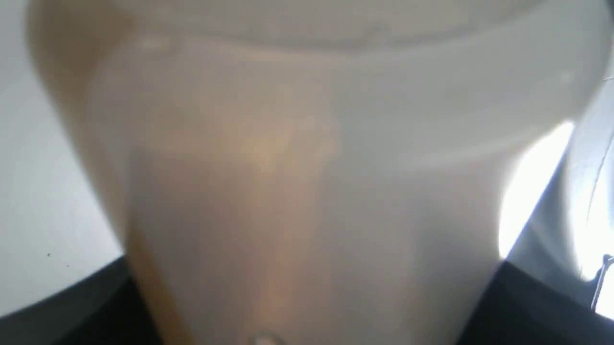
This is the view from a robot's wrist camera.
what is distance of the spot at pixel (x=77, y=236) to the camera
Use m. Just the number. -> 0.290
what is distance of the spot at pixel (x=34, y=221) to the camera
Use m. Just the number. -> 0.258
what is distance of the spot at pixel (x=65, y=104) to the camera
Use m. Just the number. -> 0.252
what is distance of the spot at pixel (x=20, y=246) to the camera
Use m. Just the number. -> 0.253
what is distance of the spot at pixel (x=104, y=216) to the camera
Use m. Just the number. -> 0.308
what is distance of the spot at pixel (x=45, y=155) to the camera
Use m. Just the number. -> 0.255
